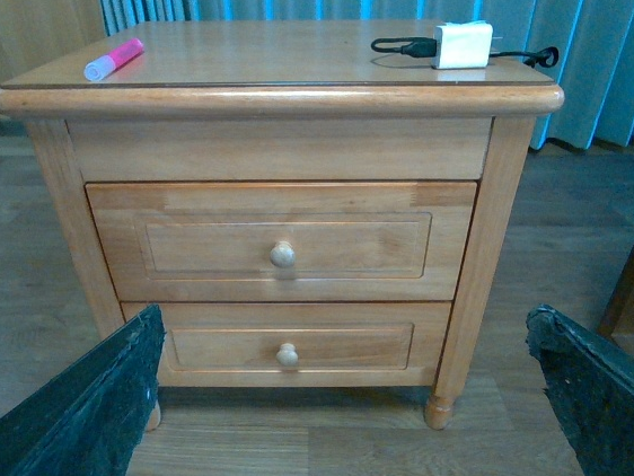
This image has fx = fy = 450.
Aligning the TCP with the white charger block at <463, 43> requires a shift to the right.
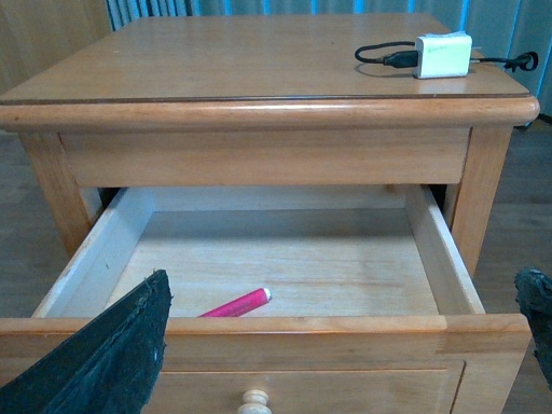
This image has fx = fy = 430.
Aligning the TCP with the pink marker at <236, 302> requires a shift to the left.
